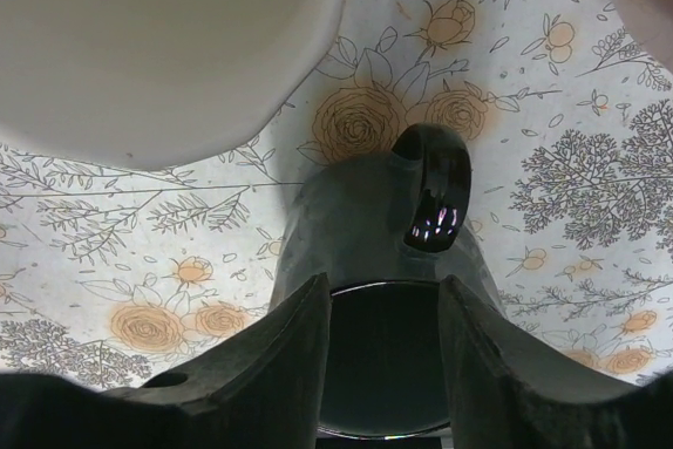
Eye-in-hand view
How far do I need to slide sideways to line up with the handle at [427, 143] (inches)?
right 0.5 inches
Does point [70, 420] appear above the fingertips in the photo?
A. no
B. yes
A
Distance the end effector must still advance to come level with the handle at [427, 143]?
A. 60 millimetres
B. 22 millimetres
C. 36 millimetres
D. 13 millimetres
C
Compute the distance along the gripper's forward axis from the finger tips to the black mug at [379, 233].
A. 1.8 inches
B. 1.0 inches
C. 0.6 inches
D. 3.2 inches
B
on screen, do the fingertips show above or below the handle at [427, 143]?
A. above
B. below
B
